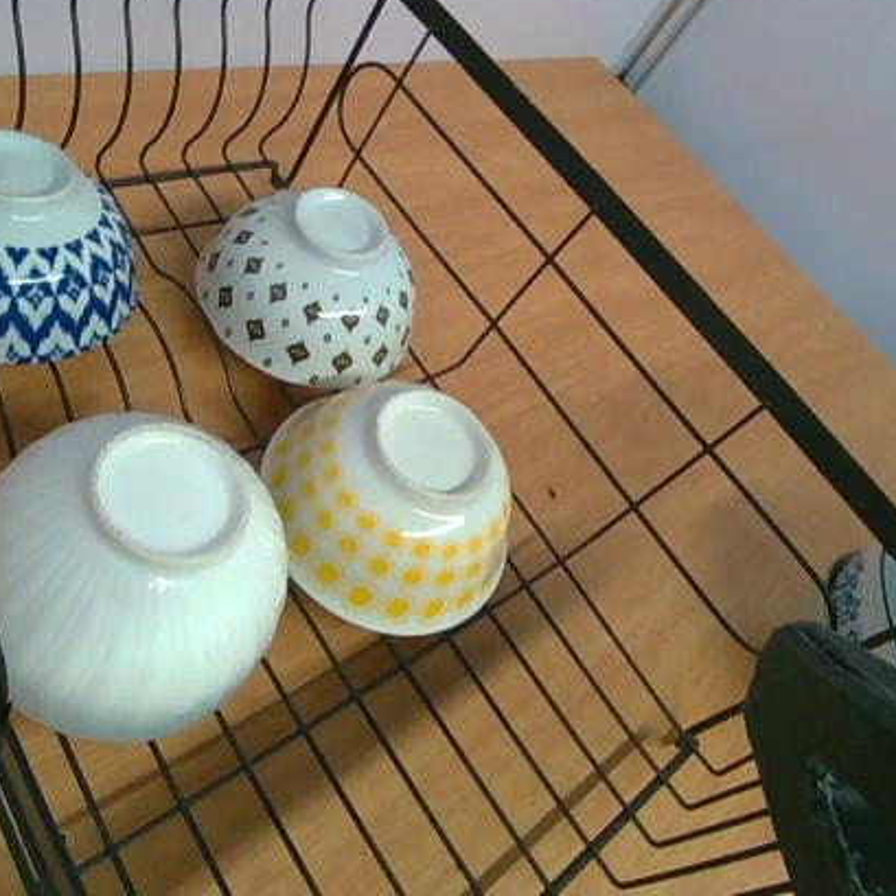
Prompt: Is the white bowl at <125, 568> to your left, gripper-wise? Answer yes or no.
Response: yes

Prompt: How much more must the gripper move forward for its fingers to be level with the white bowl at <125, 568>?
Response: The white bowl at <125, 568> is 136 millimeters ahead.

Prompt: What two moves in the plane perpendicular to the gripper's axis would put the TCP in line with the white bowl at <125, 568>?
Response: Move the gripper 78 millimeters left and 99 millimeters down.

